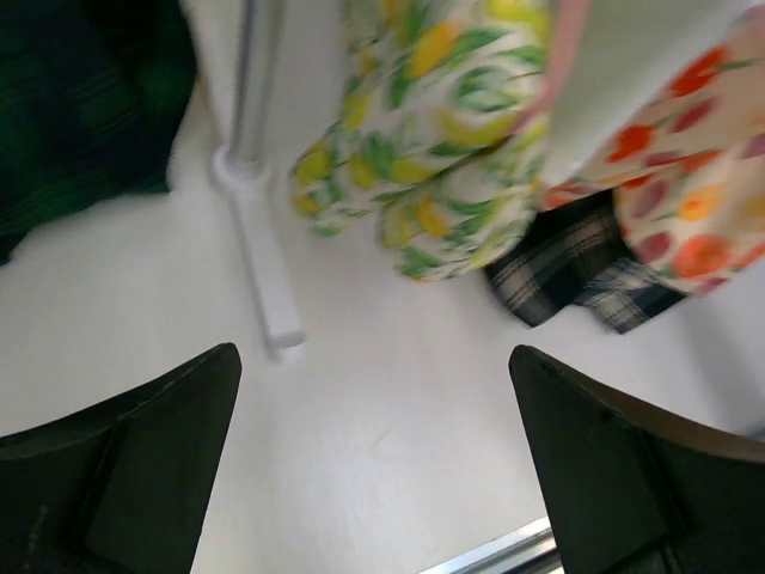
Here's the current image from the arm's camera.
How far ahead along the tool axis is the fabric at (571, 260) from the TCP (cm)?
approx. 21.8 cm
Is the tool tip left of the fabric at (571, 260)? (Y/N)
Y
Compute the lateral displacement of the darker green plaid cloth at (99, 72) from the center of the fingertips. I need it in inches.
left 7.5 in
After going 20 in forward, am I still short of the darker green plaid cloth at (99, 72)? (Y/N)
N
